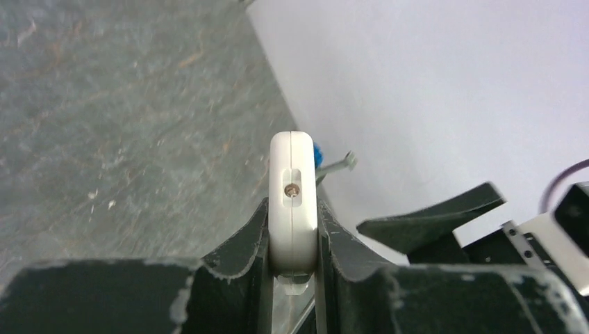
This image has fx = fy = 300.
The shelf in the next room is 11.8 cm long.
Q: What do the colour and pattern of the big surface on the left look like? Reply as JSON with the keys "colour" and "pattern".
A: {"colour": "grey", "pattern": "marbled"}
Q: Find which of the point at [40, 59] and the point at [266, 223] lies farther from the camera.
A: The point at [40, 59].
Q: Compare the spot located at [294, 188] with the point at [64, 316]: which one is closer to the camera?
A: The point at [64, 316].
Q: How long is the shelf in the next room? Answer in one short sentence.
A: The shelf in the next room is 11.8 cm long.
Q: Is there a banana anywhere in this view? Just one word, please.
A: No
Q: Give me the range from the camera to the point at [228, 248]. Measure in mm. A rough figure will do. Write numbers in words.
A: Ninety millimetres.
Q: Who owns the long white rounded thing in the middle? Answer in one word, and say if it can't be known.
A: Unknown
